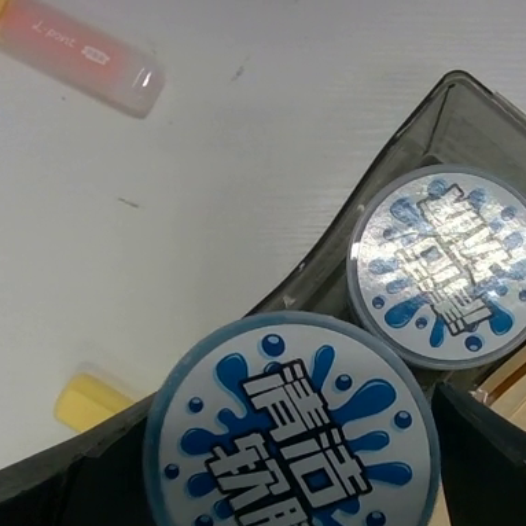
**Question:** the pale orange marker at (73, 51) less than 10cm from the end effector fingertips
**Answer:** no

